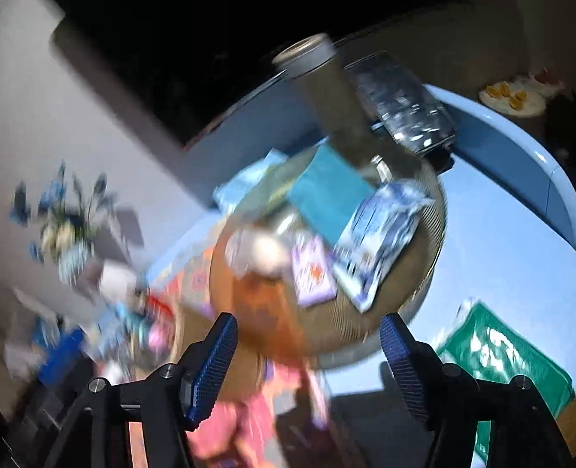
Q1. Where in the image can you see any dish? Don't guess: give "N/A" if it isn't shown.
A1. <347, 318>

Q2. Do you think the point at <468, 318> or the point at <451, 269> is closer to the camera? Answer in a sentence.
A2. Between the point at <468, 318> and the point at <451, 269>, the one more in the foreground is the point at <468, 318>.

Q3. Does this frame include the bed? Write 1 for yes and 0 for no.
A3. 0

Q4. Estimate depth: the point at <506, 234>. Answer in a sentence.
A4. From where the picture was taken, the point at <506, 234> is about 205 mm away.

